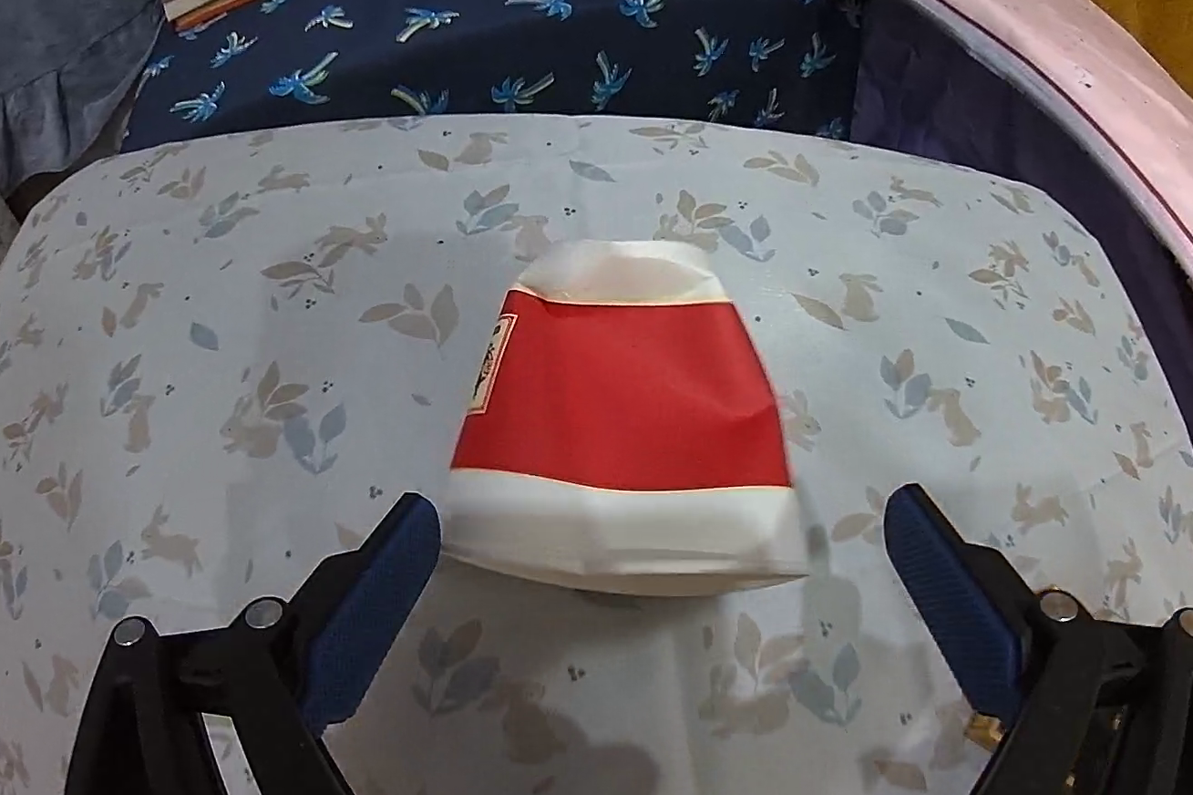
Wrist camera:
<question>Which object lies further away from the lens, the crushed red-and-white paper cup or the table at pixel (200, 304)?
a. the table
b. the crushed red-and-white paper cup</question>
<answer>a</answer>
<question>The crushed red-and-white paper cup width?
a. 7.3 cm
b. 13.4 cm</question>
<answer>a</answer>
